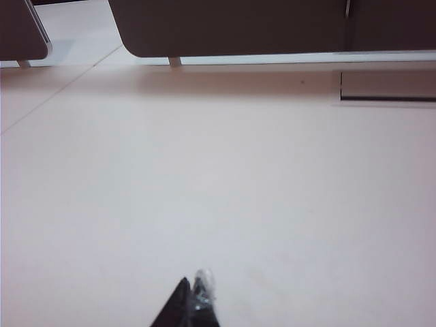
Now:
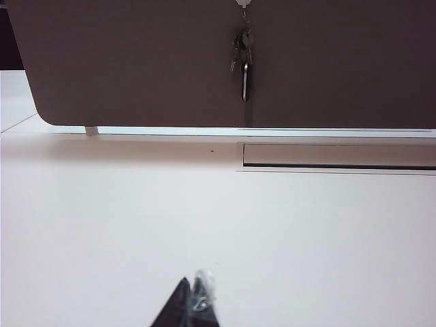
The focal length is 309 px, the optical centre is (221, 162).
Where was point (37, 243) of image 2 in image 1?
[134, 179]
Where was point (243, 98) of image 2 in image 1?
[346, 14]
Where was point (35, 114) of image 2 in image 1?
[122, 44]
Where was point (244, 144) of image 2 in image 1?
[342, 72]
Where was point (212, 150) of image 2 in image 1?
[302, 81]
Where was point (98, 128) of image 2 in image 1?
[181, 59]
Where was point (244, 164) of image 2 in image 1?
[342, 98]
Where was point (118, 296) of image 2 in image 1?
[210, 239]
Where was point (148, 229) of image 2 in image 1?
[235, 172]
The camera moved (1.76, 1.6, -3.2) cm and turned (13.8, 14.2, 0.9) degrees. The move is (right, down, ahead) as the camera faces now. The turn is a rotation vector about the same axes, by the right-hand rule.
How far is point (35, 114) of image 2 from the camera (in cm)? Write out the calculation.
Same point in image 1: (122, 44)
Lens distortion: small
With the camera's turn undone = (122, 44) rotated by (-13.8, -14.2, -0.9) degrees = (36, 117)
Disparity in y = 117 - 114 = 3 px, too small to triangulate
Depth ~ 78.4 cm
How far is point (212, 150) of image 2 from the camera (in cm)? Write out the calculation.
Same point in image 1: (302, 81)
Lens distortion: small
With the camera's turn undone = (302, 81) rotated by (-13.8, -14.2, -0.9) degrees = (221, 158)
Disparity in x = 221 - 212 = 9 px, too small to triangulate
Depth ~ 57.2 cm
